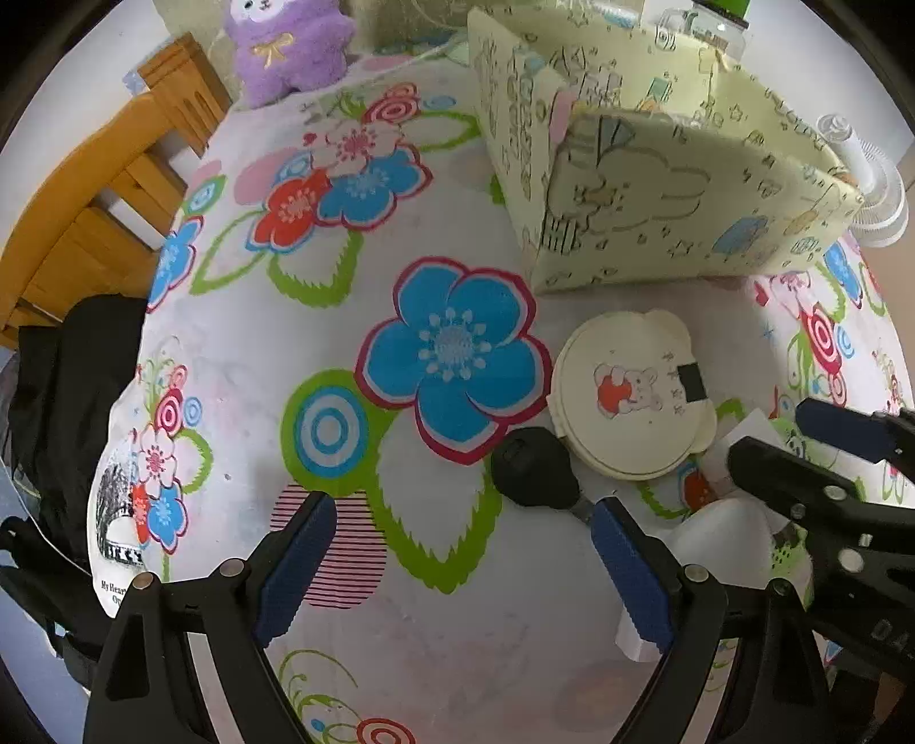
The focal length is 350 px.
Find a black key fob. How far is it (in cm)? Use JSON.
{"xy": [535, 469], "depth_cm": 13.5}
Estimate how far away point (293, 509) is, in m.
0.14
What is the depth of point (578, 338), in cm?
14.1
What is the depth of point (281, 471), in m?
0.14
